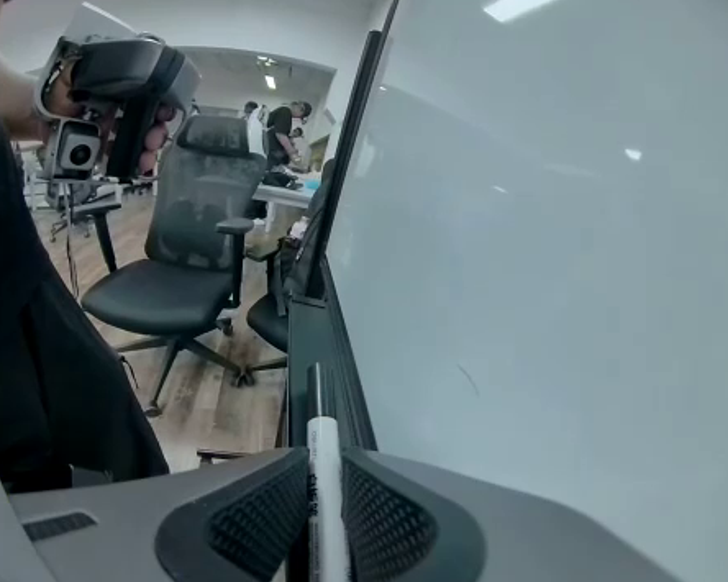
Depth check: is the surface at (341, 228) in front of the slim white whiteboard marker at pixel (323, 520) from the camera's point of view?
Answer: No
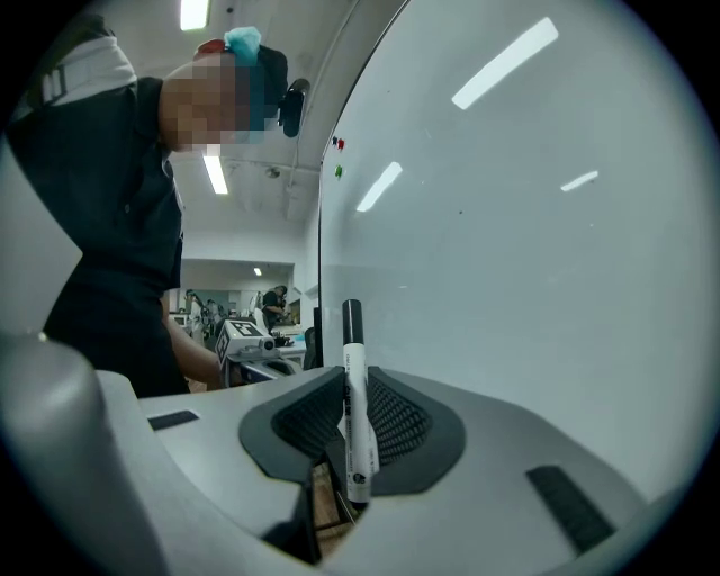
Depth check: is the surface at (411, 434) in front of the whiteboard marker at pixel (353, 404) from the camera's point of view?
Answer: Yes
